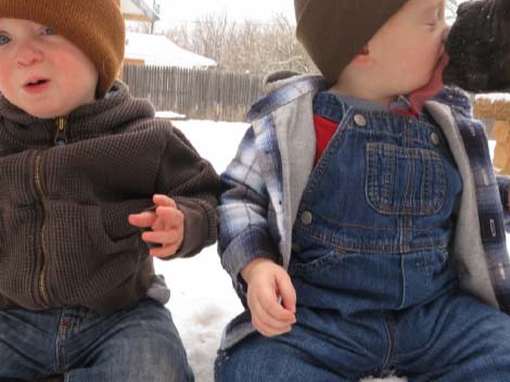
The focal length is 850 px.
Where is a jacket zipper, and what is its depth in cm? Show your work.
Location: (40, 191)
Endpoints: (42, 300), (58, 117)
Size in pixels = √((58 - 42)² + (300 - 117)²) = 184 px
True size ≈ 19.6 cm
Depth = focal length · true size / size in pixels = 850 · 19.6 / 184 = 90.5 cm
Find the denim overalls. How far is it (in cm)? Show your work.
Location: (374, 212)
Endpoints: (361, 307), (390, 112)
Size in pixels = √((390 - 361)² + (307 - 112)²) = 197 px
True size ≈ 20.7 cm
Depth = focal length · true size / size in pixels = 850 · 20.7 / 197 = 89.3 cm
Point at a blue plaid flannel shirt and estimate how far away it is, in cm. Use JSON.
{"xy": [272, 196], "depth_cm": 87.0}
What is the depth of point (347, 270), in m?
0.872
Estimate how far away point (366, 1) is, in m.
0.891
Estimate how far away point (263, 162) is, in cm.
88.9
